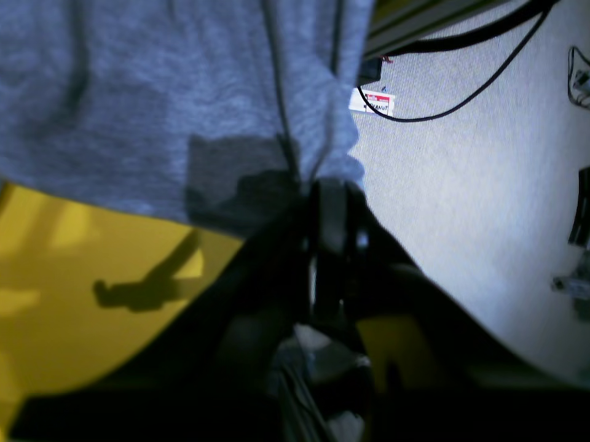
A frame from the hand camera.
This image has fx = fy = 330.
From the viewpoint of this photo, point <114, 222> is 180 millimeters away.
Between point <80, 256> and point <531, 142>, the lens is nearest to point <80, 256>.
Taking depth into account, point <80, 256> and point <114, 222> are 24 millimeters apart.
